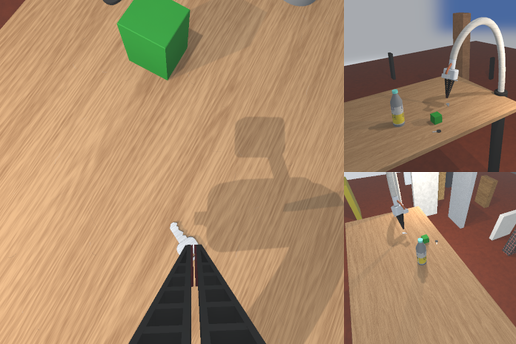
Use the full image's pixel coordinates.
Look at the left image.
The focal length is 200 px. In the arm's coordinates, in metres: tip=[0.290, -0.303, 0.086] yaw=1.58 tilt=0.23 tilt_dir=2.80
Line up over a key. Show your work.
Key: pixel (181, 239)
Spot straight below the gripper: (189, 235)
Gap right in the picture ≈ -0.007 m
Gap up in the picture ≈ -0.002 m
Picture right, in the arm's axes = (cos(yaw), sin(yaw)) = (cos(1.58), sin(1.58)) = (-0.009, 1.000)
Picture up, in the arm's axes = (-sin(yaw), cos(yaw)) = (-1.000, -0.009)
Move = gap right × picture right + gap up × picture up = -0.007 × (-0.009, 1.000) + (-0.002) × (-1.000, -0.009) = (0.002, -0.007) m
Target = tip + move = (0.290, -0.303) + (0.002, -0.007) = (0.292, -0.310) m
Distance to move = √(0.002² + (-0.007)²) = 0.007 m
Lined up before the move (within 0.02 m)? 0.007 < 0.02, so yes
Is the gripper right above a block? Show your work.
Block: pixel (155, 32)
Spot straight below the gripper: (189, 235)
Gap right in the picture ≈ -0.029 m
Gap up in the picture ≈ 0.182 m
Picture right, in the arm's axes = (cos(yaw), sin(yaw)) = (cos(1.58), sin(1.58)) = (-0.009, 1.000)
Picture up, in the arm's axes = (-sin(yaw), cos(yaw)) = (-1.000, -0.009)
Move = gap right × picture right + gap up × picture up = -0.029 × (-0.009, 1.000) + 0.182 × (-1.000, -0.009) = (-0.182, -0.031) m
Target = tip + move = (0.290, -0.303) + (-0.182, -0.031) = (0.108, -0.334) m
Distance to move = √((-0.182)² + (-0.031)²) = 0.185 m
Lined up (within 0.02 m)? 0.185 ≥ 0.02, so no
